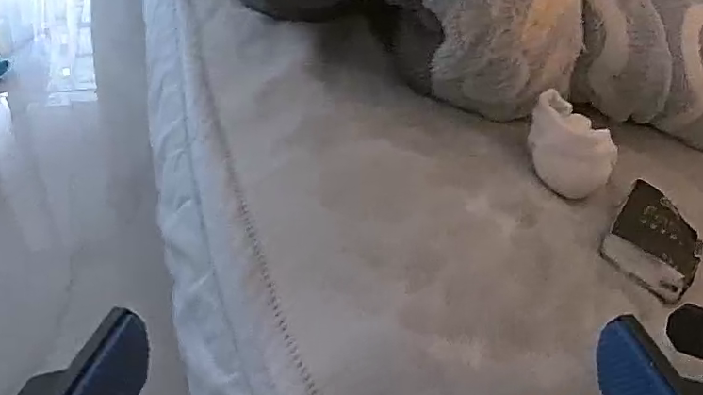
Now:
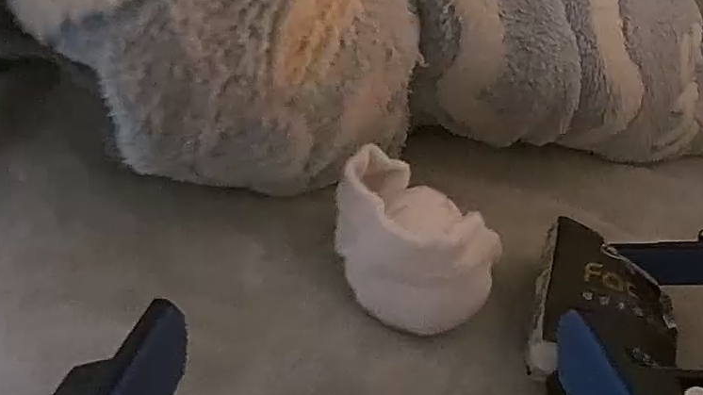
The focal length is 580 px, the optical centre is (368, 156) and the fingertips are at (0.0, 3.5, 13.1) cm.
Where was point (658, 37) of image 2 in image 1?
out of view
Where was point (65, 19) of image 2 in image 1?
out of view
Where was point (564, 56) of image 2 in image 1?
[662, 62]
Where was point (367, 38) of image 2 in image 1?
[562, 27]
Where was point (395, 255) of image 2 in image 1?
[563, 140]
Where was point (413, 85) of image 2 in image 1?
[576, 63]
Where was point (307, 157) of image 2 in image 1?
[522, 87]
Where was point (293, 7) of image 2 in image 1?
[535, 3]
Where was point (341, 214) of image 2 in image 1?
[534, 121]
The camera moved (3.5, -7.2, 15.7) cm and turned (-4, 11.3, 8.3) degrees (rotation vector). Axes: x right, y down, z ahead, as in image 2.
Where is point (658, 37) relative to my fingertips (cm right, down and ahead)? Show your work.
Match in image 1: out of view, so can't triangulate
Estimated depth ≈ 25.0 cm
Right of the camera ≈ 13.9 cm
Down from the camera ≈ -5.7 cm
From the fingertips = (right, down, depth) - fingertips = (13.9, -5.7, 25.0) - (0.0, 3.5, 13.1) = (13.9, -9.2, 11.9) cm
Between the fingers? no
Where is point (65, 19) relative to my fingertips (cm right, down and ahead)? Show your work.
Match in image 1: out of view, so can't triangulate
Estimated depth ≈ 11.6 cm
Right of the camera ≈ -6.9 cm
Down from the camera ≈ -3.1 cm
From the fingertips = (right, down, depth) - fingertips = (-6.9, -3.1, 11.6) - (0.0, 3.5, 13.1) = (-6.9, -6.6, -1.5) cm
Between the fingers? no
